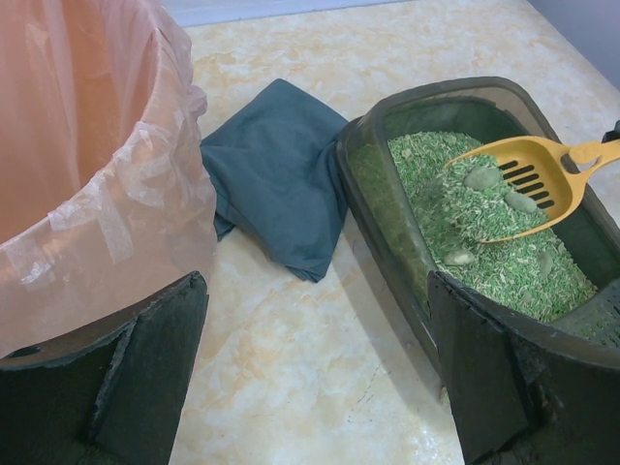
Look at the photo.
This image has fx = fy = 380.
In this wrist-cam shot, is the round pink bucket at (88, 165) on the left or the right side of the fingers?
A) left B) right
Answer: A
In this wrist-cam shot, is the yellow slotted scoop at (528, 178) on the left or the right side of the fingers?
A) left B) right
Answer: B
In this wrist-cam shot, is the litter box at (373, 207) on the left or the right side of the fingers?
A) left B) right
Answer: B
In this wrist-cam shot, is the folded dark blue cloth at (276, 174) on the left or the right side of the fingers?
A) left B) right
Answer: A
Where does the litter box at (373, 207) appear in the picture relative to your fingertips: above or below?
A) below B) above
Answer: B
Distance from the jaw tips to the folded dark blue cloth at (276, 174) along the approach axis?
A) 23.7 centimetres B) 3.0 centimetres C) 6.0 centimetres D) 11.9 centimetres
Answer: A
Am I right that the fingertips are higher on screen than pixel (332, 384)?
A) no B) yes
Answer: B
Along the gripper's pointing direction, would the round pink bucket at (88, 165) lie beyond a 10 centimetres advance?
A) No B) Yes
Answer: B
